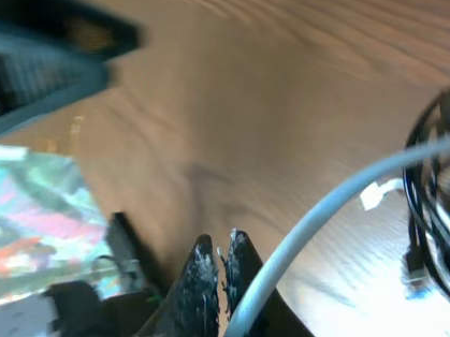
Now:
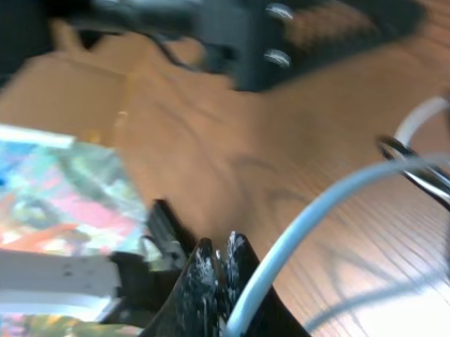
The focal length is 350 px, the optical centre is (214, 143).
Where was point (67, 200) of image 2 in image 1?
[26, 213]
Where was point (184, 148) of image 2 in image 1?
[139, 157]
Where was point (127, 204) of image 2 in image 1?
[92, 212]
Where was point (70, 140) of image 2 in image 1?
[23, 151]
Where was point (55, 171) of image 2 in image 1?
[9, 184]
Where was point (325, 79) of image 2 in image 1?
[275, 84]
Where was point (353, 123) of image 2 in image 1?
[305, 133]
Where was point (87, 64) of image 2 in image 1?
hidden
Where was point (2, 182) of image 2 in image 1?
out of view
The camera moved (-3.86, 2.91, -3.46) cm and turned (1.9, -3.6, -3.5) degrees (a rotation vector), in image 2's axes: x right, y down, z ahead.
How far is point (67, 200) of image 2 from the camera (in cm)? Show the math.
In image 1: (26, 213)
Lens distortion: small
With the camera's turn undone = (26, 213) rotated by (-1.9, 3.6, 3.5) degrees = (48, 212)
Shift in x = 48 − 67 = -19 px
Pixels from centre = 48 − 214 = -166 px
Depth = (focal length × move right − pixels from centre × move ahead) ÷ shift = (350 × (-3.86) − (-166) × (-3.46)) ÷ (-19) = (-1351 − 574.36) ÷ (-19) = -1925.36 ÷ (-19) = 101.3 cm
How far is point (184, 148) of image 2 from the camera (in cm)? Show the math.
In image 1: (139, 157)
Lens distortion: small
With the camera's turn undone = (139, 157) rotated by (-1.9, 3.6, 3.5) degrees = (161, 165)
Shift in x = 161 − 184 = -23 px
Pixels from centre = 161 − 214 = -53 px
Depth = (focal length × move right − pixels from centre × move ahead) ÷ shift = (350 × (-3.86) − (-53) × (-3.46)) ÷ (-23) = (-1351 − 183.38) ÷ (-23) = -1534.38 ÷ (-23) = 66.7 cm
